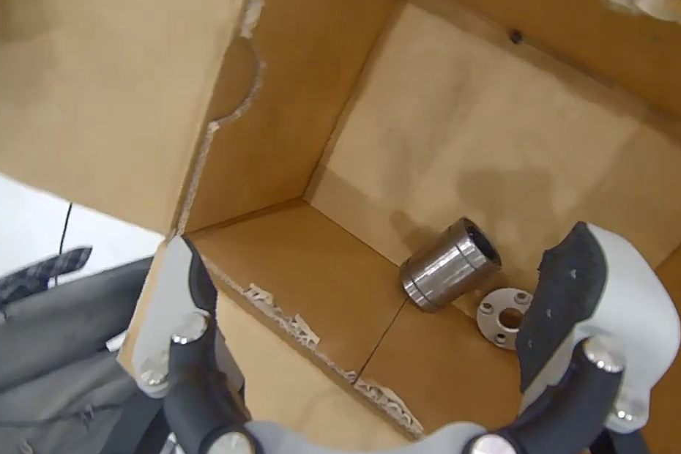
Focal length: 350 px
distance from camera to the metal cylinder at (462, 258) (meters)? about 0.268 meters
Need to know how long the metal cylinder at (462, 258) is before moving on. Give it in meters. about 0.081 meters
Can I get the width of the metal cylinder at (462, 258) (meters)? about 0.046 meters
